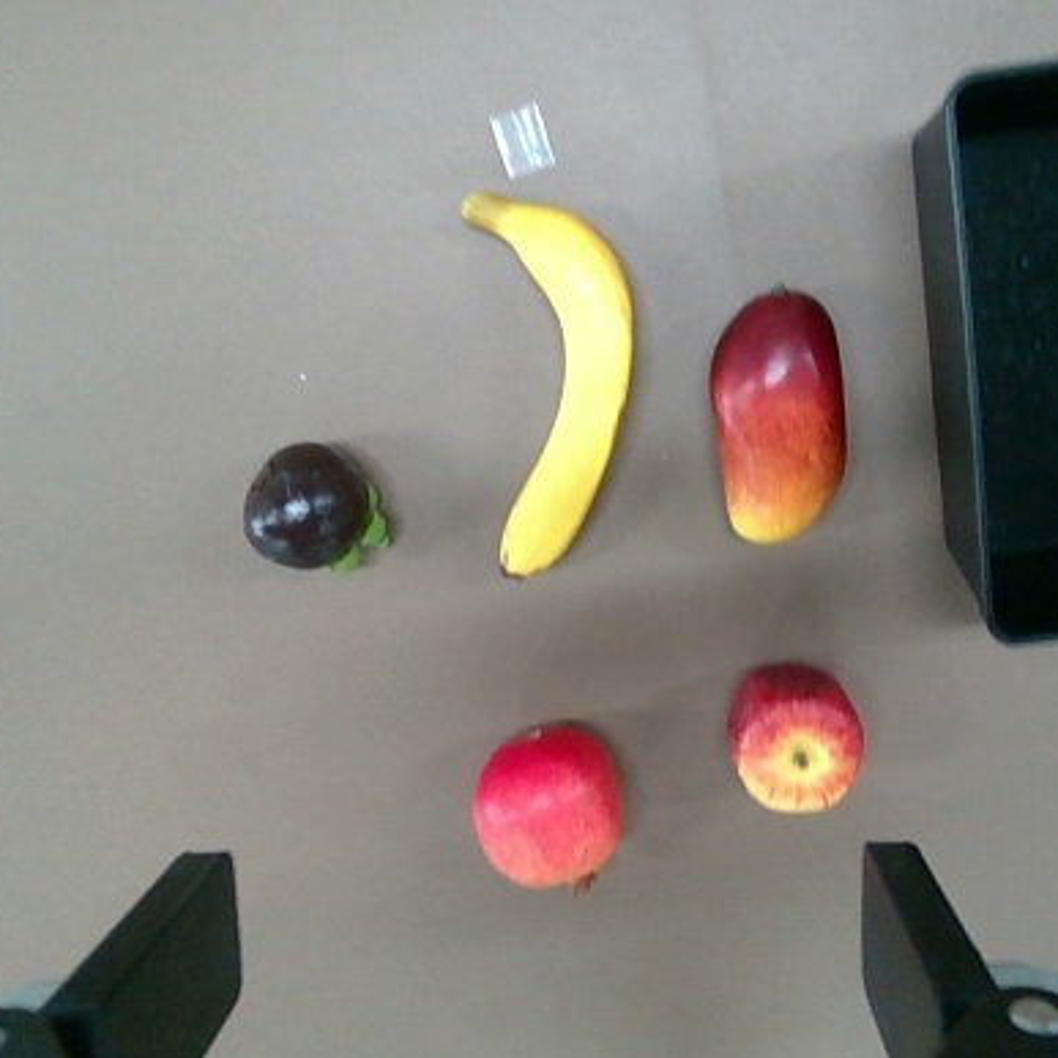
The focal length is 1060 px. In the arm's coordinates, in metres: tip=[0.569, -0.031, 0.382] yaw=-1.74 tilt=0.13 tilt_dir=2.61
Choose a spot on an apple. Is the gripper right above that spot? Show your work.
Apple: pixel (794, 720)
Where the gripper would land: (637, 437)
Offset right in the image ~ 0.076 m
Offset up in the image ~ -0.128 m
Image right, in the arm's axes = (cos(yaw), sin(yaw)) = (cos(-1.74), sin(-1.74)) = (-0.168, -0.986)
Image up, in the arm's axes = (-sin(yaw), cos(yaw)) = (0.986, -0.168)
Move = offset right * image right + offset up * image up = 0.076 * (-0.168, -0.986) + (-0.128) * (0.986, -0.168) = (-0.139, -0.053) m
Target = tip + move = (0.569, -0.031) + (-0.139, -0.053) = (0.430, -0.084) m
Length of the move = sqrt((-0.139)**2 + (-0.053)**2) = 0.149 m
Lined up (within 0.02 m)? 0.149 >= 0.02, so no
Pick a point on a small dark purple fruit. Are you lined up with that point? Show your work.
Small dark purple fruit: pixel (315, 512)
Where the gripper would land: (637, 437)
Offset right in the image ~ -0.153 m
Offset up in the image ~ -0.026 m
Image right, in the arm's axes = (cos(yaw), sin(yaw)) = (cos(-1.74), sin(-1.74)) = (-0.168, -0.986)
Image up, in the arm's axes = (-sin(yaw), cos(yaw)) = (0.986, -0.168)
Move = offset right * image right + offset up * image up = -0.153 * (-0.168, -0.986) + (-0.026) * (0.986, -0.168) = (0.000, 0.155) m
Target = tip + move = (0.569, -0.031) + (0.000, 0.155) = (0.569, 0.124) m
Length of the move = sqrt(0.000**2 + 0.155**2) = 0.155 m
Lined up (within 0.02 m)? 0.155 >= 0.02, so no
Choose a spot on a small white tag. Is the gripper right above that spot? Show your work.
Small white tag: pixel (520, 132)
Where the gripper would land: (637, 437)
Offset right in the image ~ -0.054 m
Offset up in the image ~ 0.151 m
Image right, in the arm's axes = (cos(yaw), sin(yaw)) = (cos(-1.74), sin(-1.74)) = (-0.168, -0.986)
Image up, in the arm's axes = (-sin(yaw), cos(yaw)) = (0.986, -0.168)
Move = offset right * image right + offset up * image up = -0.054 * (-0.168, -0.986) + 0.151 * (0.986, -0.168) = (0.158, 0.028) m
Target = tip + move = (0.569, -0.031) + (0.158, 0.028) = (0.727, -0.003) m
Length of the move = sqrt(0.158**2 + 0.028**2) = 0.160 m
Lined up (within 0.02 m)? 0.160 >= 0.02, so no
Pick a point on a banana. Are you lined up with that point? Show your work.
Banana: pixel (556, 247)
Where the gripper would land: (637, 437)
Offset right in the image ~ -0.036 m
Offset up in the image ~ 0.096 m
Image right, in the arm's axes = (cos(yaw), sin(yaw)) = (cos(-1.74), sin(-1.74)) = (-0.168, -0.986)
Image up, in the arm's axes = (-sin(yaw), cos(yaw)) = (0.986, -0.168)
Move = offset right * image right + offset up * image up = -0.036 * (-0.168, -0.986) + 0.096 * (0.986, -0.168) = (0.101, 0.019) m
Target = tip + move = (0.569, -0.031) + (0.101, 0.019) = (0.670, -0.012) m
Length of the move = sqrt(0.101**2 + 0.019**2) = 0.103 m
Lined up (within 0.02 m)? 0.103 >= 0.02, so no
